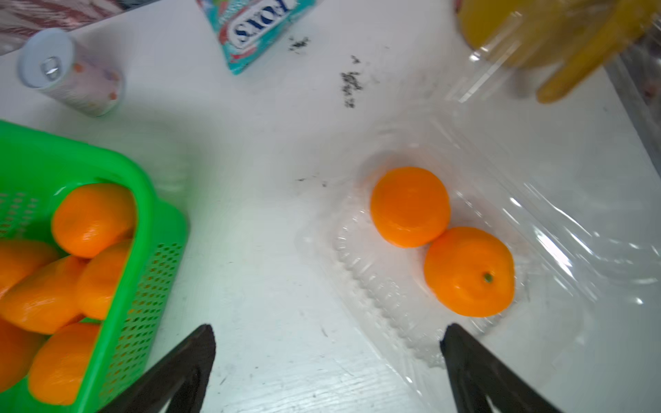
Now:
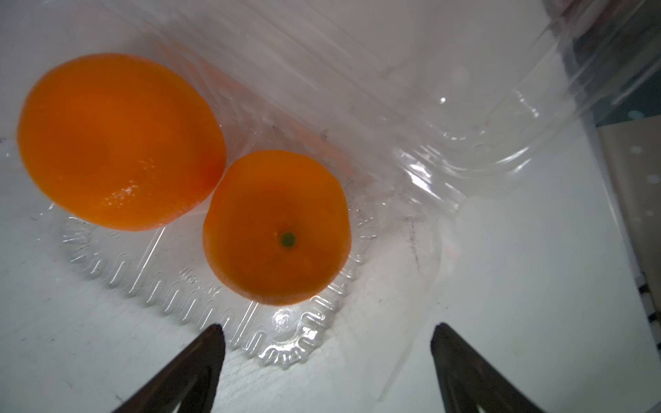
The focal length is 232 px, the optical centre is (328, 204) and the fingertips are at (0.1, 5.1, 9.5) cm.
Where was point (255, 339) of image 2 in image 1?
[419, 336]
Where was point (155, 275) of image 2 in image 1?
[371, 271]
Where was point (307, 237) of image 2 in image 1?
[497, 281]
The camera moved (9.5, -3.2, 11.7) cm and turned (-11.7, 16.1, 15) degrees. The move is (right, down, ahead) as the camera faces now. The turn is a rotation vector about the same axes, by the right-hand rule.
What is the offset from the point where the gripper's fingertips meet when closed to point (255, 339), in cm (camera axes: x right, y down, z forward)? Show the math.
Same point in image 1: (419, 336)
Lens distortion: small
Without the rotation = (419, 336) rotated by (11.7, -16.1, -15) degrees = (366, 257)
Disparity in x = 366 − 255 = 111 px
Pixels from centre = 366 − 328 = 38 px
Depth = (focal length × move right − pixels from centre × move ahead) ÷ disparity = (232 × 9.5 − 38 × 11.7) ÷ 111 = (2204 − 444.6) ÷ 111 = 1759.4 ÷ 111 = 15.9 cm
Right of the camera ≈ -5.0 cm
Down from the camera ≈ 8.7 cm
Offset = (right, down, depth) − fingertips = (-5.0, 8.7, 15.9) − (0.1, 5.1, 9.5) = (-5.1, 3.6, 6.4) cm
Would closing now pinch that exact spot? no
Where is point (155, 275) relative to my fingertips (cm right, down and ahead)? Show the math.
Same point in image 1: (371, 271)
Lens distortion: small
Without the rotation = (371, 271) rotated by (11.7, -16.1, -15) degrees = (314, 217)
Disparity in x = 314 − 155 = 159 px
Pixels from centre = 314 − 328 = -14 px
Depth = (focal length × move right − pixels from centre × move ahead) ÷ disparity = (232 × 9.5 − (-14) × 11.7) ÷ 159 = (2204 − (-163.8)) ÷ 159 = 2367.8 ÷ 159 = 14.9 cm
Right of the camera ≈ -11.2 cm
Down from the camera ≈ 4.3 cm
Offset = (right, down, depth) − fingertips = (-11.2, 4.3, 14.9) − (0.1, 5.1, 9.5) = (-11.3, -0.8, 5.4) cm
Would closing now pinch that exact spot? no
